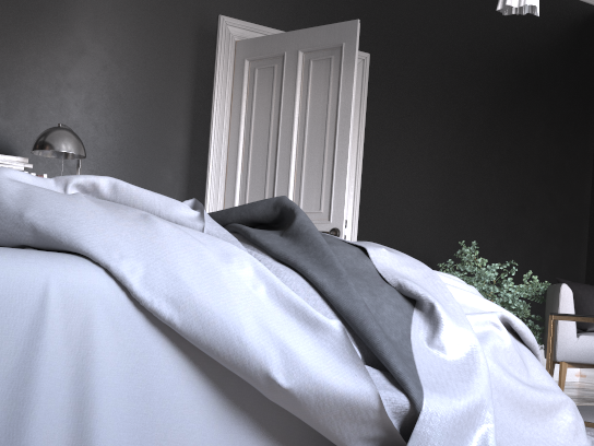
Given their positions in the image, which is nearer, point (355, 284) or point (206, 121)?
point (355, 284)

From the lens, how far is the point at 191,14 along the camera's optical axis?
22.5 ft

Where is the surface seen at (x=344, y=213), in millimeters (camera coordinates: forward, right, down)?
(6277, 302, -57)

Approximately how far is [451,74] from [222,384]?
6316 mm

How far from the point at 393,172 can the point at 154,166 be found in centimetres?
217

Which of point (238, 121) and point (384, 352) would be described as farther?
point (238, 121)

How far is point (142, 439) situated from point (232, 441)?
0.84ft

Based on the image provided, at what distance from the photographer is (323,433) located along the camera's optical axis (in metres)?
2.39

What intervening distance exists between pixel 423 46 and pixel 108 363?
635 cm

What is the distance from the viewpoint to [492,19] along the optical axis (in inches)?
340

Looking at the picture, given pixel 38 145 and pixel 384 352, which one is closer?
pixel 384 352

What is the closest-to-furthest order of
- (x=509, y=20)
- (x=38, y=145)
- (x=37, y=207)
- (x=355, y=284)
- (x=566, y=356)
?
(x=37, y=207) < (x=355, y=284) < (x=38, y=145) < (x=566, y=356) < (x=509, y=20)

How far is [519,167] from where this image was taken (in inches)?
346

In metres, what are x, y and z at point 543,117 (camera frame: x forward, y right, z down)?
(9.00, 2.21, -0.94)

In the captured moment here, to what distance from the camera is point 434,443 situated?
7.68 feet

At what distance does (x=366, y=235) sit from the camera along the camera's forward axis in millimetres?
7738

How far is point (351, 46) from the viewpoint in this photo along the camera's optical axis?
640 centimetres

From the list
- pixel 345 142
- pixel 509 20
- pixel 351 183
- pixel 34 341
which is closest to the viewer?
pixel 34 341

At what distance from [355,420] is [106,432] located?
0.60 metres

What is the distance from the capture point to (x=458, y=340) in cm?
256

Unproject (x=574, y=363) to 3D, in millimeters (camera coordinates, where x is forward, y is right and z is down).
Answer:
(6805, 1918, 975)

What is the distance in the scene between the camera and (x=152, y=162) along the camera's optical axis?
6.63m

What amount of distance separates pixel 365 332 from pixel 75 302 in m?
0.72
